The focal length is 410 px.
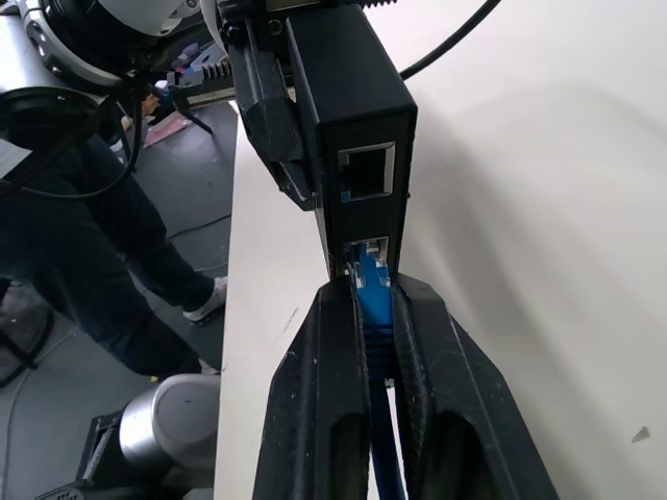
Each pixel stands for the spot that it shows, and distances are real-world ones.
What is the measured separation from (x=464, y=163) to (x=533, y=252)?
0.249ft

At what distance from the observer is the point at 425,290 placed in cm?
7.9

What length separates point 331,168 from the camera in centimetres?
7.8

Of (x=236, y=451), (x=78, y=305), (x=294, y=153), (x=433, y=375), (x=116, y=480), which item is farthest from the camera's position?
(x=78, y=305)

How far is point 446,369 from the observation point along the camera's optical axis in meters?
0.063

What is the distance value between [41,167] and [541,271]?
29.7cm

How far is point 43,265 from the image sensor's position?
0.765 m

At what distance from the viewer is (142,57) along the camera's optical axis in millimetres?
235

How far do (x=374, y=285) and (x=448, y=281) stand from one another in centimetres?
13.1

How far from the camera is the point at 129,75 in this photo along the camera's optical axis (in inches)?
9.70

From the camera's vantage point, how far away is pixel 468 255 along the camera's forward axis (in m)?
0.208

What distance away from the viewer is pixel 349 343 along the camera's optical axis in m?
0.068

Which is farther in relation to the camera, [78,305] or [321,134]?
[78,305]

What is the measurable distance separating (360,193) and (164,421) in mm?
319

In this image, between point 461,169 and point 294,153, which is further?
point 461,169

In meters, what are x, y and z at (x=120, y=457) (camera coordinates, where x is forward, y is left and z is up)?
(0.331, 0.168, -0.171)

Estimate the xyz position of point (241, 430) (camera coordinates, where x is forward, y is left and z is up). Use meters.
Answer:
(0.206, 0.043, -0.092)

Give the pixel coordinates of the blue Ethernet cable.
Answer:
(373, 311)
